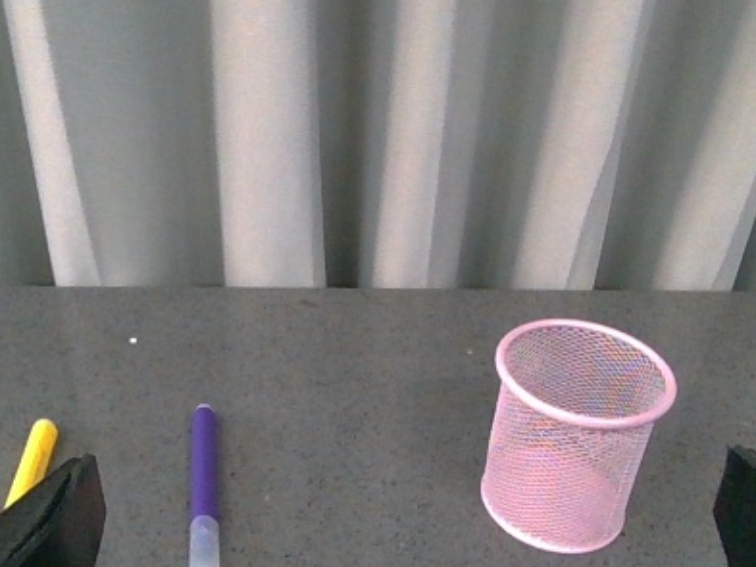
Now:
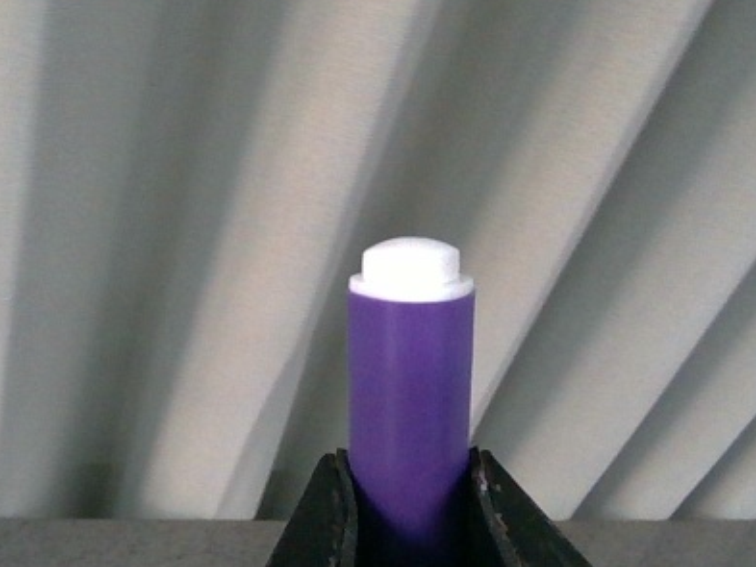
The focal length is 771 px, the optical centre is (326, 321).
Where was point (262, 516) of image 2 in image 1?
[598, 285]
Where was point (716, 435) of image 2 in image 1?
out of view
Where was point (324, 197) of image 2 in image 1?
[621, 39]
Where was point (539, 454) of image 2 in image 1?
out of view
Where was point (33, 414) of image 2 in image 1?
[450, 214]
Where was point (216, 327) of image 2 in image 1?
[557, 143]
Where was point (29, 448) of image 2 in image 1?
[448, 239]
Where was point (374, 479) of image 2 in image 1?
on the gripper
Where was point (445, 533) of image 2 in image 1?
on the gripper
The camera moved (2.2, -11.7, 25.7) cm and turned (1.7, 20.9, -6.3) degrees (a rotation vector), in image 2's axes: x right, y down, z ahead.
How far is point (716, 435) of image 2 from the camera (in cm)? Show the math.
In image 1: out of view, so can't triangulate
Depth by eye ~ 54.4 cm
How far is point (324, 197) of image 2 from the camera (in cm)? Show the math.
In image 1: (621, 39)
Lens distortion: small
Without the rotation = (621, 39) rotated by (-1.7, -20.9, 6.3) degrees = (351, 100)
Shift in y = 100 - 197 = -97 px
Pixels from centre = 100 - 321 = -221 px
Depth = (focal length * move down - pixels from centre * move ahead) / shift = (771 * (-11.7) - (-221) * 25.7) / (-97) = (-9020.7 - (-5679.7)) / (-97) = -3341 / (-97) = 34.4 cm
